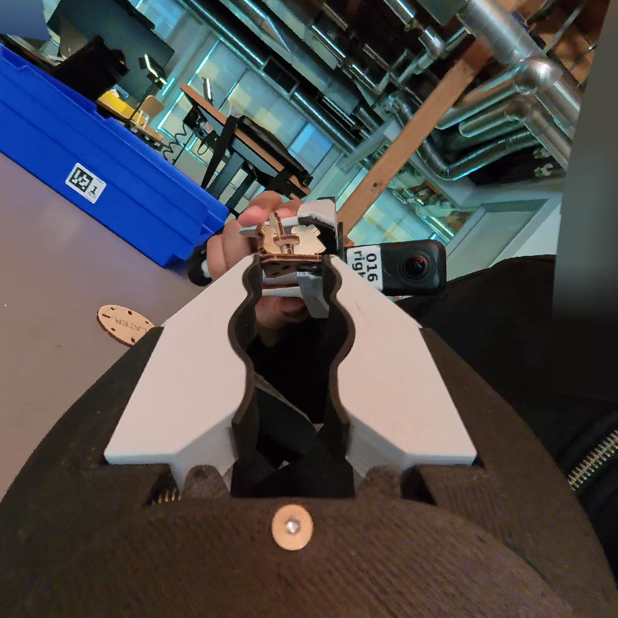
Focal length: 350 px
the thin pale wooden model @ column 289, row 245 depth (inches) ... 5.8
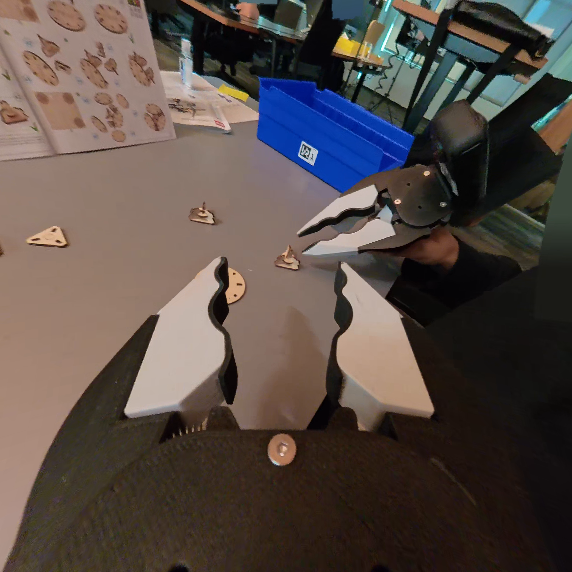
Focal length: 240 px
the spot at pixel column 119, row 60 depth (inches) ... 13.0
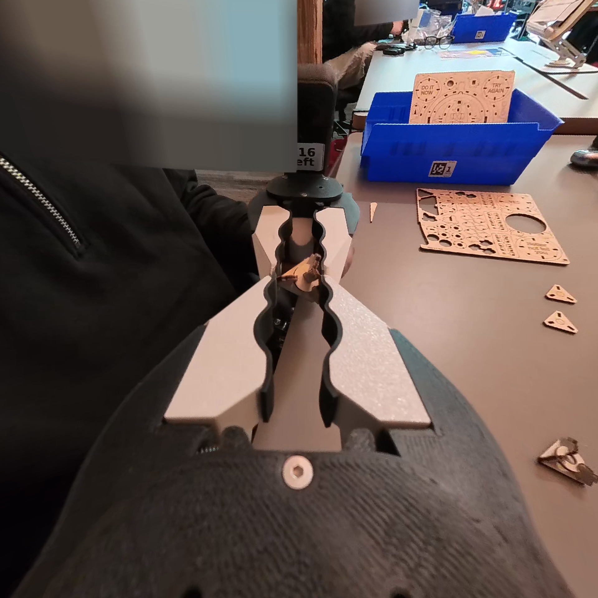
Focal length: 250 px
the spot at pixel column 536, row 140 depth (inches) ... 15.8
